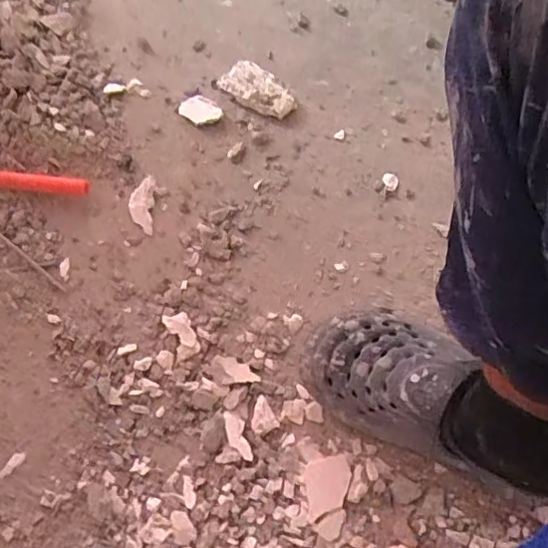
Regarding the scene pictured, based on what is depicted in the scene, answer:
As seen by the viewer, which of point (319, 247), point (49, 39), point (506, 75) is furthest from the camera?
point (49, 39)

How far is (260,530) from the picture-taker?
1.992ft

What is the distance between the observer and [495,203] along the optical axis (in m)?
0.319

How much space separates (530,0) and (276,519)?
1.710ft

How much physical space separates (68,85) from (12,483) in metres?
0.479

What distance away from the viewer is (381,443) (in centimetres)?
62.7

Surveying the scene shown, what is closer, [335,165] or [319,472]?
[319,472]

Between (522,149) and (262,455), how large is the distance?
17.53 inches

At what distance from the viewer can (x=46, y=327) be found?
0.684m

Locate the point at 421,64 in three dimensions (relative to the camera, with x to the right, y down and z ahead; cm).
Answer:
(18.6, -26.4, 74.9)

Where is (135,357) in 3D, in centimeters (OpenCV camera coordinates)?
(-15.4, 9.2, 66.5)

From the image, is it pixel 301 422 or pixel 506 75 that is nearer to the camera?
pixel 506 75

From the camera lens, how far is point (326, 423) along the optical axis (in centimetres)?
63.9

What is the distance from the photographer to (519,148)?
0.285m

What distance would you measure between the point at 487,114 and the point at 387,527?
1.504 feet

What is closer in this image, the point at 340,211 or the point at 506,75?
the point at 506,75

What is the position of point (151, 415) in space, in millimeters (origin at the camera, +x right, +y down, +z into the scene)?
(-133, 155, 651)

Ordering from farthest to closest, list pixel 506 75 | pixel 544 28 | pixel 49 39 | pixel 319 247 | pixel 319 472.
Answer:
pixel 49 39
pixel 319 247
pixel 319 472
pixel 506 75
pixel 544 28

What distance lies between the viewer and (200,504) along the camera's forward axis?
2.021 ft

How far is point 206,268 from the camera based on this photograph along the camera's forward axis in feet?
2.284

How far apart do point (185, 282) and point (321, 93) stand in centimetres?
29.9

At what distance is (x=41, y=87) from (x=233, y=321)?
1.258 ft

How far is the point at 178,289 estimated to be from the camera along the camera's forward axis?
68.6 centimetres
